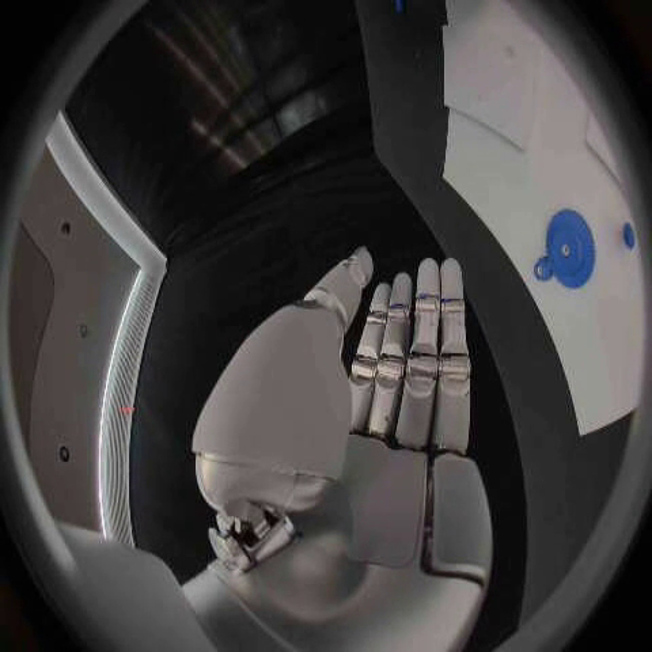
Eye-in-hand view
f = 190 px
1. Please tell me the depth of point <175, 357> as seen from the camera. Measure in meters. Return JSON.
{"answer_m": 0.874}
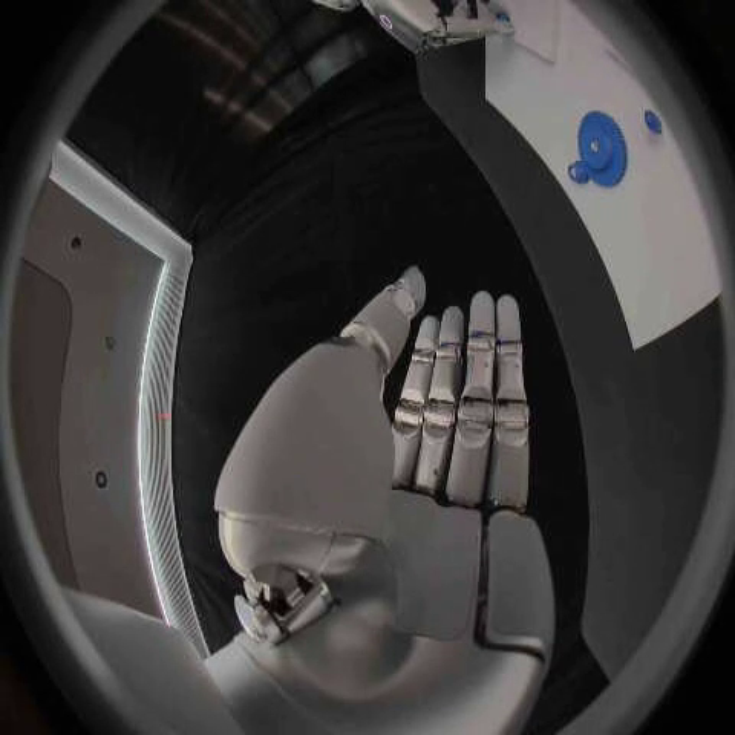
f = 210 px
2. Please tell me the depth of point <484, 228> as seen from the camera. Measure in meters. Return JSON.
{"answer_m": 0.654}
